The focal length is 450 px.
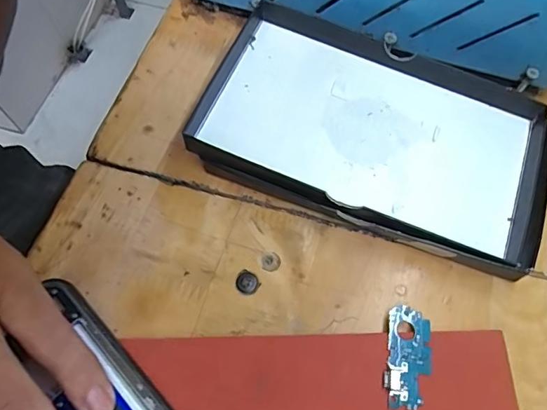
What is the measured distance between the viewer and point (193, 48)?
0.298 m

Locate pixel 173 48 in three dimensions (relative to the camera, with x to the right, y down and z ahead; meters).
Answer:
(-0.063, -0.101, 0.297)

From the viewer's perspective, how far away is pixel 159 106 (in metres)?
0.280

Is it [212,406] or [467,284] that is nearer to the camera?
[212,406]

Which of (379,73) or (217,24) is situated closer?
(379,73)

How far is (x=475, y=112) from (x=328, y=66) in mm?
93

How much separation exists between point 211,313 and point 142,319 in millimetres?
33

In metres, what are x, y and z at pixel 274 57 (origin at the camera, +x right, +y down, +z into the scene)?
(0.001, -0.087, 0.265)

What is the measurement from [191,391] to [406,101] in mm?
189

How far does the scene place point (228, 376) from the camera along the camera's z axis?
0.205m

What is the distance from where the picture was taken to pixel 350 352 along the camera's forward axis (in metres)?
0.208

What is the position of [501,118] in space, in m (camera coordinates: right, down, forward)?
(0.137, -0.052, 0.258)

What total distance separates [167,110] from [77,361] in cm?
15.0

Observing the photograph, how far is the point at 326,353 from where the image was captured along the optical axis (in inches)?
8.18

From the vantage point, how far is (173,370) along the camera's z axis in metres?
0.205

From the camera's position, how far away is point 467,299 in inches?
8.75

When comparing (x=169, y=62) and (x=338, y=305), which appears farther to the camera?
(x=169, y=62)

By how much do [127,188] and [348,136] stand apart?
0.124 meters

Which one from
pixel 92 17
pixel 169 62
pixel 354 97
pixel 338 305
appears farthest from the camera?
pixel 92 17

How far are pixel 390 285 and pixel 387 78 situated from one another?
0.123m

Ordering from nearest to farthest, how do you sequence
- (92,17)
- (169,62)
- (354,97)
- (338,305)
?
1. (338,305)
2. (354,97)
3. (169,62)
4. (92,17)

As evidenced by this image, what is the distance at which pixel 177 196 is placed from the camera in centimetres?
25.4

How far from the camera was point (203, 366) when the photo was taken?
206 mm
